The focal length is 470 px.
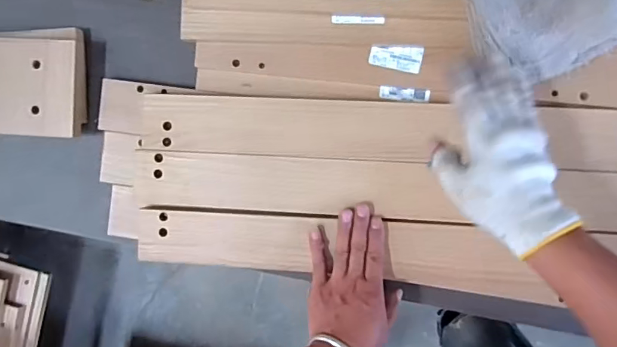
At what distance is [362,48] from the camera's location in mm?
547

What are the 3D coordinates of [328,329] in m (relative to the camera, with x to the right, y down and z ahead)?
(0.022, 0.171, 0.518)

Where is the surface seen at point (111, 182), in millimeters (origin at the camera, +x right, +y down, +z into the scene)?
(-255, 11, 609)

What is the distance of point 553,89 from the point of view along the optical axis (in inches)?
20.78

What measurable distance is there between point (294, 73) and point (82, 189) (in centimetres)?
32.5

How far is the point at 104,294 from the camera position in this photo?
1.312m

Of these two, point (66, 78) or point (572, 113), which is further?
point (66, 78)

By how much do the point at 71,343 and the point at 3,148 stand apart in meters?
0.871

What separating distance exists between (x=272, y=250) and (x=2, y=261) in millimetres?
892

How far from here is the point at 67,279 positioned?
4.300ft

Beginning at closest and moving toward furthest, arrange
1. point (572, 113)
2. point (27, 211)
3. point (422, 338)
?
point (572, 113), point (27, 211), point (422, 338)

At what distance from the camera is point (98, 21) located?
62.1cm

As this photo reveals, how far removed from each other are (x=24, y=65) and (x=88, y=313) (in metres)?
0.929

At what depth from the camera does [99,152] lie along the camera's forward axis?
615mm

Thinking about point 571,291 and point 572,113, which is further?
point 572,113

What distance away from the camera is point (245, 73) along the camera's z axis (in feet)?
1.880

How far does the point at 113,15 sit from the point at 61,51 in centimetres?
8.4

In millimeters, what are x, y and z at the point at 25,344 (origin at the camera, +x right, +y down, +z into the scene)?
(-684, 414, 1150)

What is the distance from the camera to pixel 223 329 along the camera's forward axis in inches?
51.06

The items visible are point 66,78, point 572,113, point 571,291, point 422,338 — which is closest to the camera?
point 571,291

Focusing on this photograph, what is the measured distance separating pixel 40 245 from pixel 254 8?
111.7 cm

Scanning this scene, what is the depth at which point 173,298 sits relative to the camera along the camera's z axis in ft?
4.250

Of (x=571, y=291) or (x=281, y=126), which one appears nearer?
(x=571, y=291)
